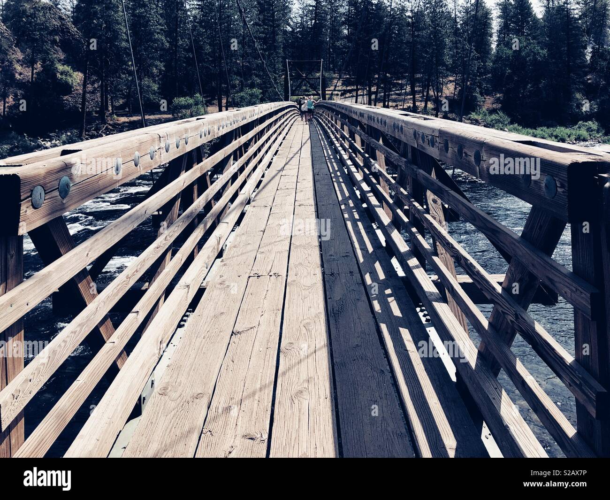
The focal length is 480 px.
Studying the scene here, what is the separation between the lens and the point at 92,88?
157ft

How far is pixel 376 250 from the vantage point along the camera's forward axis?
4168 millimetres

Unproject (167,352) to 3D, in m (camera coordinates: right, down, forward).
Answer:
(-0.78, 0.58, 2.70)

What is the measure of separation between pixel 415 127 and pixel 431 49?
57.7 meters

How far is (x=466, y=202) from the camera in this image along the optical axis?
235cm

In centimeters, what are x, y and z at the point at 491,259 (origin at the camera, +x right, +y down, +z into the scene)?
(309, 16, 789)

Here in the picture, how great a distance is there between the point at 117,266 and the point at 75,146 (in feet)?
23.9

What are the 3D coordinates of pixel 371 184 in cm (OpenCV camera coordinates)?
(75, -73, 536)

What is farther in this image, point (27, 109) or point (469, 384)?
point (27, 109)

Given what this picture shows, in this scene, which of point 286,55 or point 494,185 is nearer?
point 494,185

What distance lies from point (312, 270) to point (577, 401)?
2481mm

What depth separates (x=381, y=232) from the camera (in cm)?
475

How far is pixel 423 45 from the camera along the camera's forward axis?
185 ft

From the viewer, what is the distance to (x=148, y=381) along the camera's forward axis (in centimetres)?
218

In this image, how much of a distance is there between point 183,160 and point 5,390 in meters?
2.45

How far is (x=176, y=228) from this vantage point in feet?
10.1

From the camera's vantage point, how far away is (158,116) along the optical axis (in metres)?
48.2

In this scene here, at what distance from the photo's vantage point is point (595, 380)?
4.13 ft

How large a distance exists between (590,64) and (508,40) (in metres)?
12.5

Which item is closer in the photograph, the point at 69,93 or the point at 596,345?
the point at 596,345

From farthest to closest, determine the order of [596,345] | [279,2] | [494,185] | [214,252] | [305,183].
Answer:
[279,2] → [305,183] → [214,252] → [494,185] → [596,345]

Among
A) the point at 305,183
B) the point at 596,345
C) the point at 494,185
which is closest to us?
the point at 596,345

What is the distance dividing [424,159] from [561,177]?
216 cm
